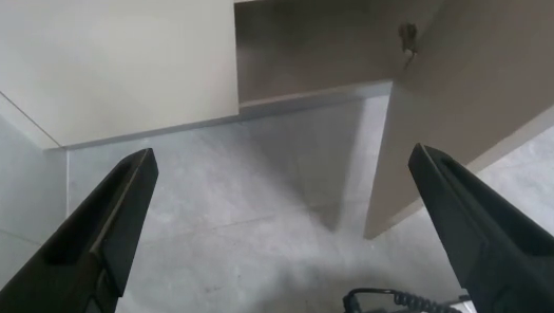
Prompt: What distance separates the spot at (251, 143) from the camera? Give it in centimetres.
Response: 87.6 cm.

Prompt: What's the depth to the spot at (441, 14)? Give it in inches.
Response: 25.3 in.

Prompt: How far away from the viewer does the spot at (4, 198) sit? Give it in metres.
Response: 0.559 m.

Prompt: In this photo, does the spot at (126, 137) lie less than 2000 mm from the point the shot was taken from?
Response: Yes.

